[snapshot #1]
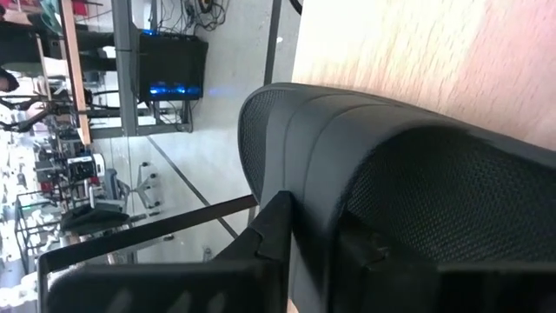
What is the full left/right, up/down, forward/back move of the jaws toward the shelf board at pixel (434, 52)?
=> 0.047 m right, 0.057 m up, 0.014 m forward.
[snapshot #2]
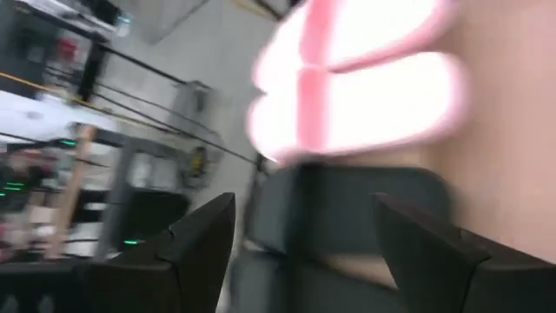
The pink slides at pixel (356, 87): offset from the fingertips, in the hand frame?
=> 0.061 m right, 0.029 m up, 0.175 m forward.
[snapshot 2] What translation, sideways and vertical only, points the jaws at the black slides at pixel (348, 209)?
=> 0.048 m right, 0.067 m down.
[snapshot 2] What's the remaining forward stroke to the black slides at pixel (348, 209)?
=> 0.116 m.
